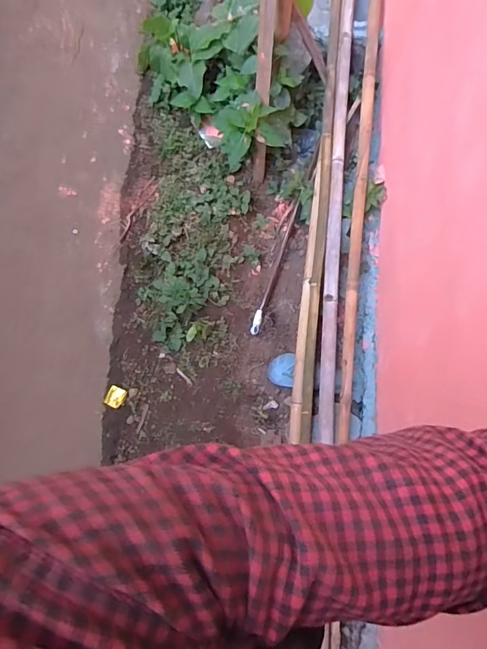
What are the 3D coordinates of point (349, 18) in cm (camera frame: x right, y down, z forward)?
(38.7, -111.5, 157.2)

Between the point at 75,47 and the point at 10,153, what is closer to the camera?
the point at 10,153

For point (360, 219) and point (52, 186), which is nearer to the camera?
point (360, 219)

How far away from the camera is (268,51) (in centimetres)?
129.2

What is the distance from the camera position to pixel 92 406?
1.401 meters

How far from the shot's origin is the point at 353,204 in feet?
4.650

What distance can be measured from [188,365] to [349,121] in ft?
3.433

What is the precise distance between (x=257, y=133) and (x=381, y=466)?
1342mm

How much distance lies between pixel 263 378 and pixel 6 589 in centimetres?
128.8

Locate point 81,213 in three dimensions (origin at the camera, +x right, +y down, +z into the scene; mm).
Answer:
(-586, -402, 1563)

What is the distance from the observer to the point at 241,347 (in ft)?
4.649

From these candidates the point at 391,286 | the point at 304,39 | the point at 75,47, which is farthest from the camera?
the point at 75,47

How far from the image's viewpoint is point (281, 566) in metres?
0.168

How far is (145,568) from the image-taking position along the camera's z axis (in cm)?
14.2

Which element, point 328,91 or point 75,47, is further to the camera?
point 75,47

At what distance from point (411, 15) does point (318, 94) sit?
427mm

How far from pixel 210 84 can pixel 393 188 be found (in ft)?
2.675

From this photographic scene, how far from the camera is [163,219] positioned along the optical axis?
60.84 inches

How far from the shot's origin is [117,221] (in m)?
1.572

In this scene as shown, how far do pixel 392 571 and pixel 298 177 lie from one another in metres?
1.474

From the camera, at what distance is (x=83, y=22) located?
1777 millimetres

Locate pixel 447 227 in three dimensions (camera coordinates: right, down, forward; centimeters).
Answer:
(45.4, -21.7, 96.0)

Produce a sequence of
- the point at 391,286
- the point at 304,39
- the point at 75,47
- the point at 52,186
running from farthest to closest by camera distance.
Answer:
the point at 75,47
the point at 52,186
the point at 304,39
the point at 391,286
